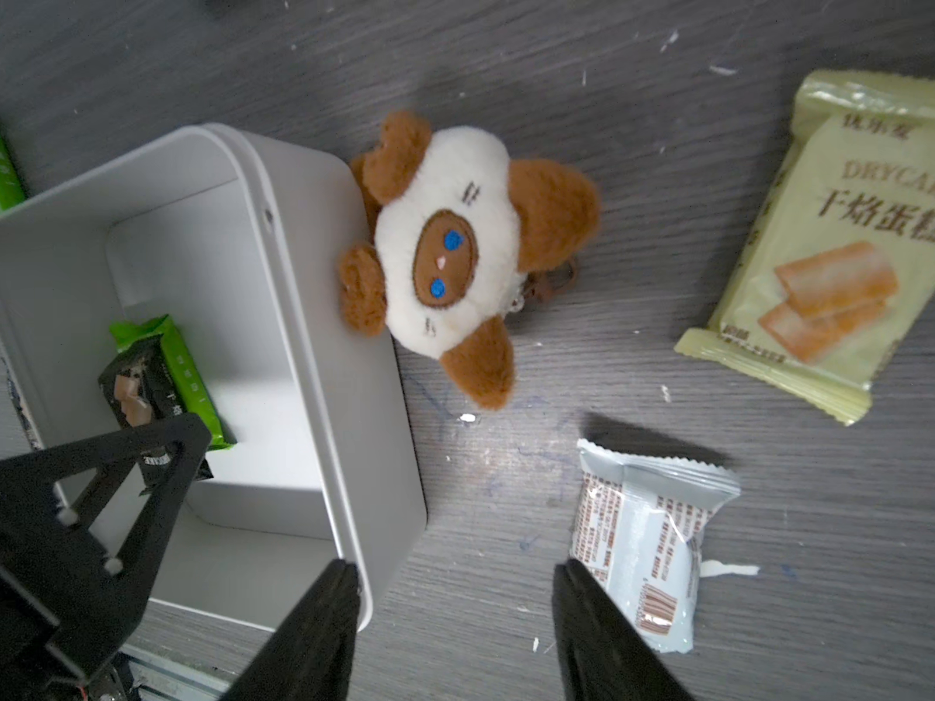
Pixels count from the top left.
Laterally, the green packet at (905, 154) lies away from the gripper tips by 0.11 m right.
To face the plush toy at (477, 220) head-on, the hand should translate 0.00 m right and 0.07 m up.
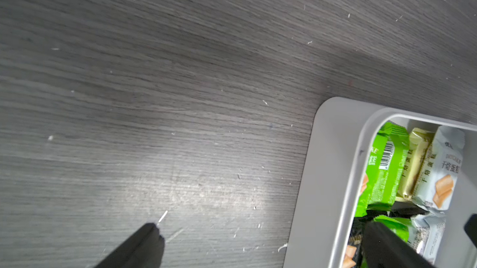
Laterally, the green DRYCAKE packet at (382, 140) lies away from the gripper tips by 0.10 m right.
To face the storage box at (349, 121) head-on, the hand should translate 0.07 m right and 0.02 m up.
